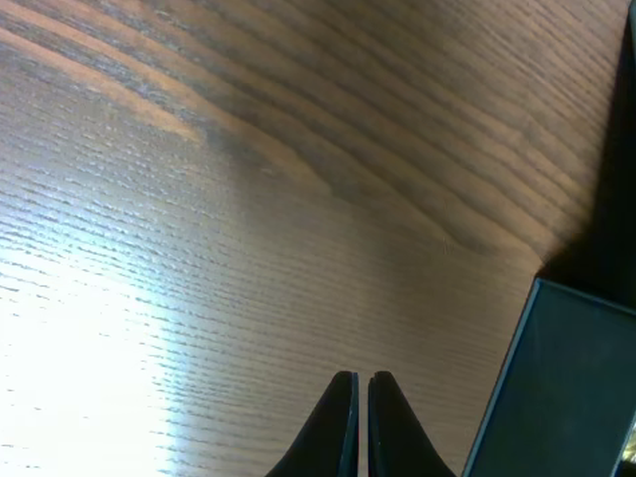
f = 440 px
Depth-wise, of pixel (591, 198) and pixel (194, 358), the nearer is pixel (194, 358).
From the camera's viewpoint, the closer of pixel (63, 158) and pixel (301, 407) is pixel (63, 158).
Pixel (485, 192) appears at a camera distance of 23.0cm.
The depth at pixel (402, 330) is 23.3cm.
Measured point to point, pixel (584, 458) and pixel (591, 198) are 14.8cm apart.
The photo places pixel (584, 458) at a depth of 20.5cm.
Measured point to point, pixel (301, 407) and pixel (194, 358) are 6.1cm apart.
